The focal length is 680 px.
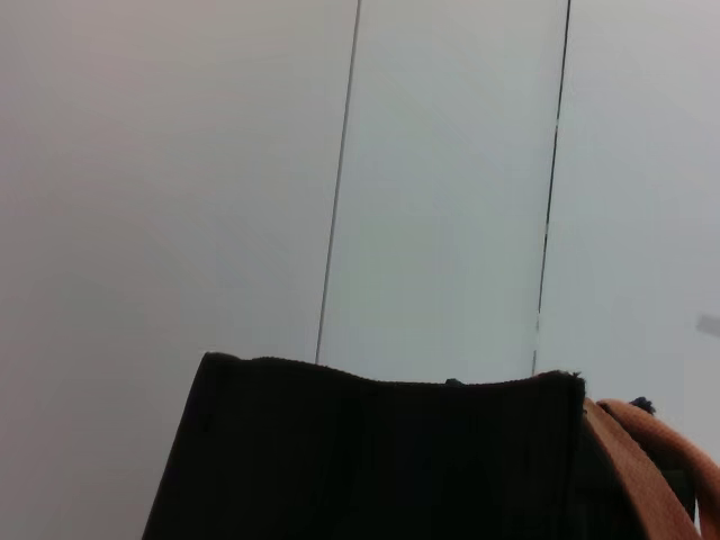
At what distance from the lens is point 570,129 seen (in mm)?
883

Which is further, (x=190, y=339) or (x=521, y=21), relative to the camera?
(x=521, y=21)

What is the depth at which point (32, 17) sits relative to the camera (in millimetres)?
384

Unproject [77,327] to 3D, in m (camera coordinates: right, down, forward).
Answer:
(-0.160, 0.032, 0.402)

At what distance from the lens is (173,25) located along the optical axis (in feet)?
1.485

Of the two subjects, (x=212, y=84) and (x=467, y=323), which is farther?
(x=467, y=323)

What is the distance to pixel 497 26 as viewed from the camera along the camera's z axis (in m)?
0.775

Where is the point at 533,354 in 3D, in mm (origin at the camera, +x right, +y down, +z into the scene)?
(222, 100, 843)

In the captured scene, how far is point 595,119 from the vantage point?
2.864ft

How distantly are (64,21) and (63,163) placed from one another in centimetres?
8.2

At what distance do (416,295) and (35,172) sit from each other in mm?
370

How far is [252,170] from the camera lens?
19.77 inches

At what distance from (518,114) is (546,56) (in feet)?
0.364

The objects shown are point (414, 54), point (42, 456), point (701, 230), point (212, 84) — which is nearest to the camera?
point (42, 456)

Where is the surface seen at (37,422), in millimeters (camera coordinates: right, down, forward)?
(-175, 83, 385)

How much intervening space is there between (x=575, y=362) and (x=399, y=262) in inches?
12.52

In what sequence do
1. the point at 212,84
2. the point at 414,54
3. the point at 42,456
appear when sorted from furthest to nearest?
1. the point at 414,54
2. the point at 212,84
3. the point at 42,456

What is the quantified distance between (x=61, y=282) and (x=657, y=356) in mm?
661

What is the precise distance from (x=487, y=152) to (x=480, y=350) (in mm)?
219

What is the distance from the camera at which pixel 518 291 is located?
0.816 meters

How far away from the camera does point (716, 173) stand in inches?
31.63

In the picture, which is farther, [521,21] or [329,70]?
[521,21]

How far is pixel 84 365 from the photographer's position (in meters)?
0.406
